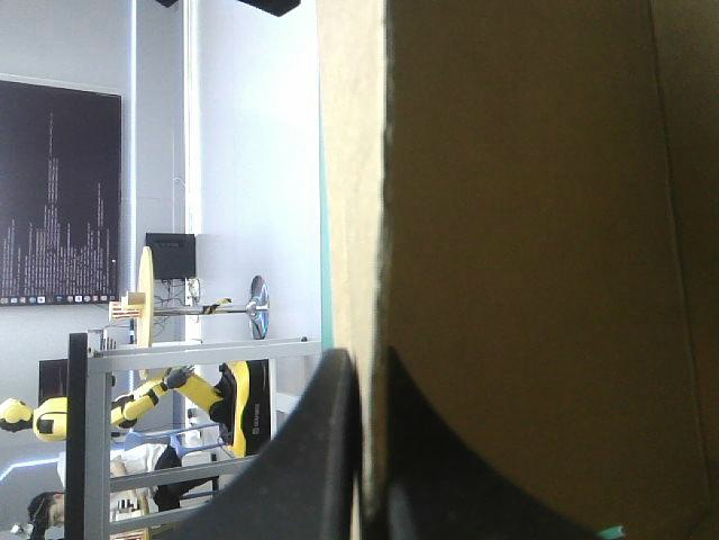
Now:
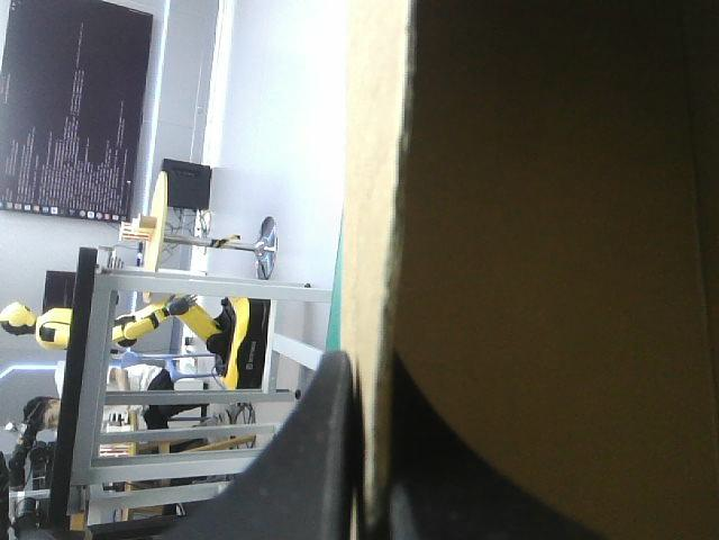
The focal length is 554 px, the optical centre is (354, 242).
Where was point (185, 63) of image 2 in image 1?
[158, 138]
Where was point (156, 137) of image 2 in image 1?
[137, 213]
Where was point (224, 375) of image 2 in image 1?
[231, 443]
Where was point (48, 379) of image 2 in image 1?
[51, 473]
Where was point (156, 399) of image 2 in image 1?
[165, 479]
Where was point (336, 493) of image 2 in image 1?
on the gripper
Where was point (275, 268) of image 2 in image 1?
[270, 326]
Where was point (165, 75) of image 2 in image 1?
[139, 152]
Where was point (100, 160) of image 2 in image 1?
[83, 243]
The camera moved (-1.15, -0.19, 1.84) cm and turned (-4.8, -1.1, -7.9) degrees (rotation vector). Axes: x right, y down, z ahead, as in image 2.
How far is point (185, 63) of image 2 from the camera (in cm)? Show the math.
In image 1: (158, 138)
Lens distortion: small
Corrected for the turn = (158, 138) rotated by (4.8, 1.1, 7.9) degrees = (185, 64)
Parallax in y = 64 - 63 = 1 px, too small to triangulate
Estimated depth: about 517.6 cm
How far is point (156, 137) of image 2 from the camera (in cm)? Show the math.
In image 1: (137, 213)
Lens distortion: small
Corrected for the turn = (137, 213) rotated by (4.8, 1.1, 7.9) degrees = (156, 138)
Parallax in y = 138 - 137 = 1 px, too small to triangulate
Estimated depth: about 511.0 cm
